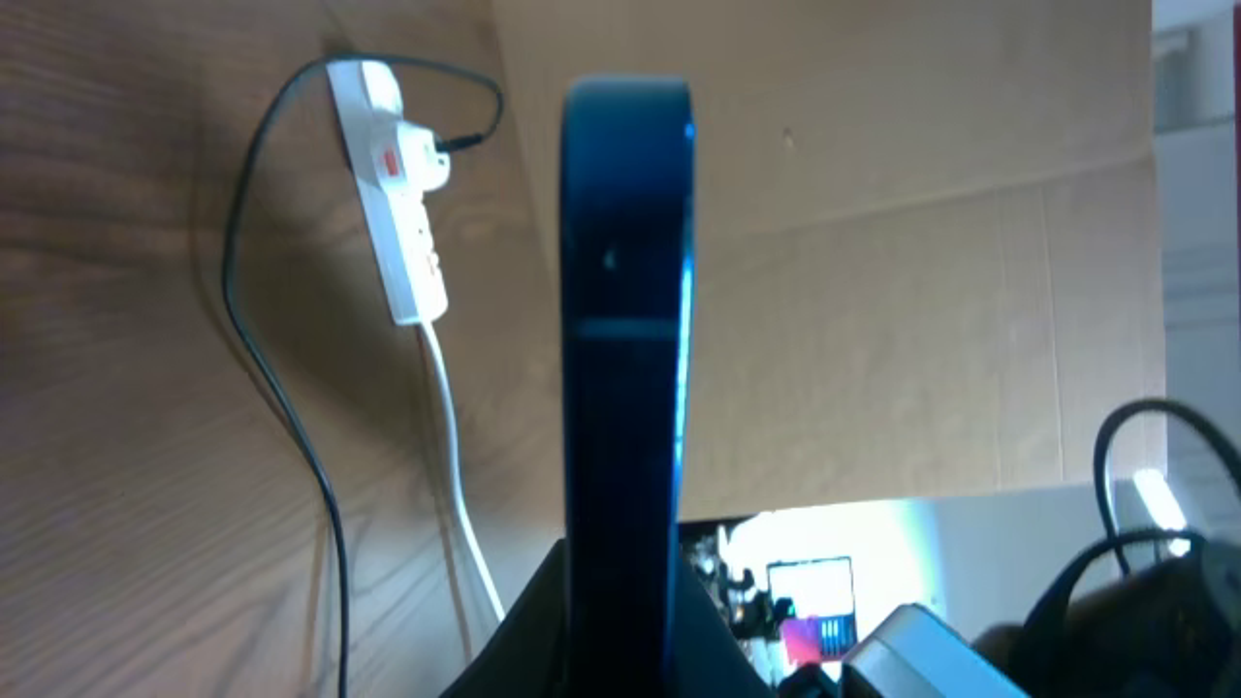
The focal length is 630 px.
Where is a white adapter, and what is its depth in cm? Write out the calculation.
Location: (398, 163)
Opposite edges: (373, 62), (441, 315)
Apparent span = sqrt((441 - 373)**2 + (315 - 62)**2) = 262 px
Actual span ~ 19.9 cm
Distance from the camera = focal length * actual span / apparent span = 630 * 19.9 / 262 = 47.9 cm
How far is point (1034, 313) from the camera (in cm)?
79.9
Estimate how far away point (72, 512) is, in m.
0.251
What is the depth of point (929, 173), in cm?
79.1
